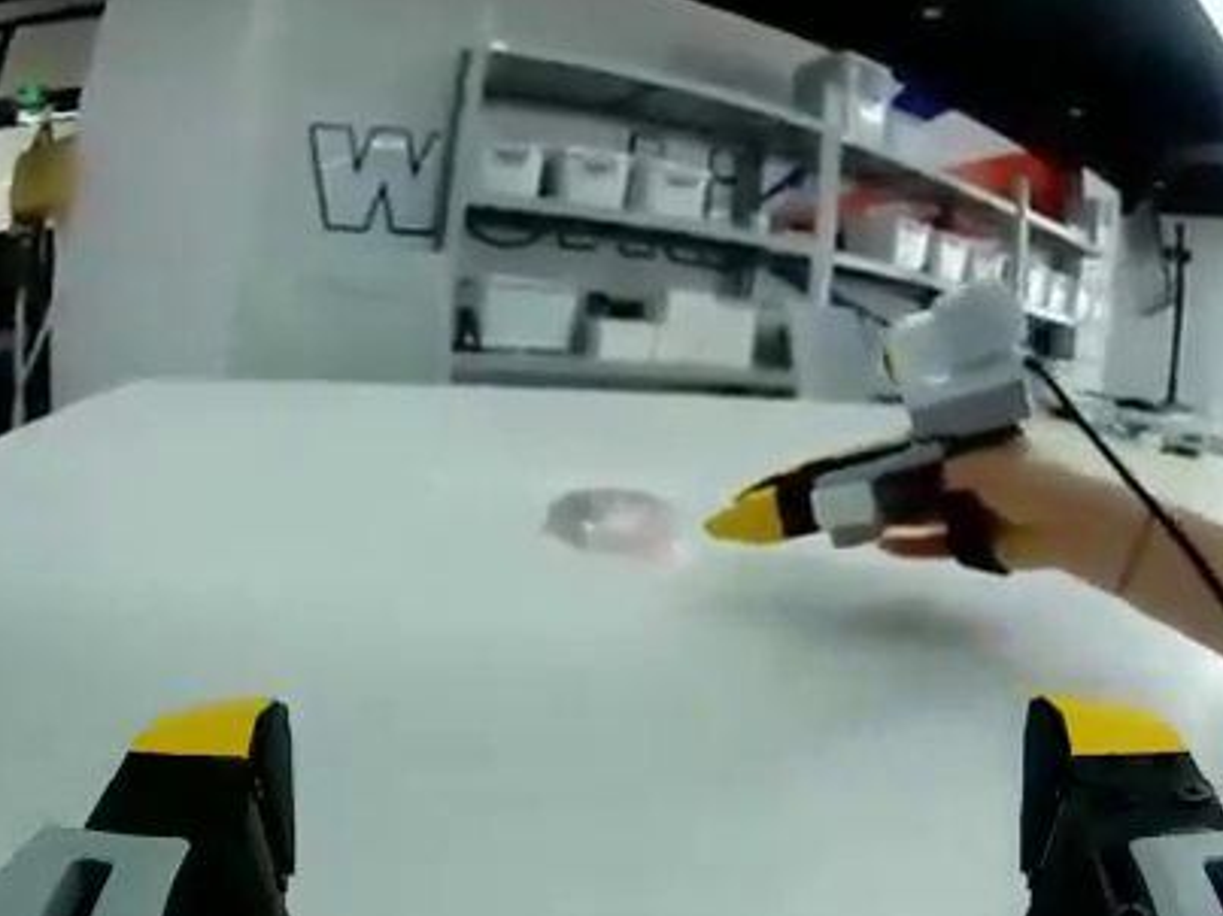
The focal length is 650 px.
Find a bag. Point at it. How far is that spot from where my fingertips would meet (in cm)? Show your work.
Where the fingertips would meet: at (643, 677), depth ≈ 12.4 cm
Bag: at (608, 520), depth ≈ 42.4 cm
Ahead = object depth - fingertip depth = 42.4 - 12.4 = 30.0 cm
Right of the fingertips ≈ -2.9 cm
Down from the fingertips ≈ 1.0 cm
Straight-line distance = √(ahead² + right² + down²) = √(30.0² + (-2.9)² + 1.0²) = 30.2 cm
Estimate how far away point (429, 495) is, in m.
0.483
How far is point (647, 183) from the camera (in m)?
2.429
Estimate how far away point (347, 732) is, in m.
0.196
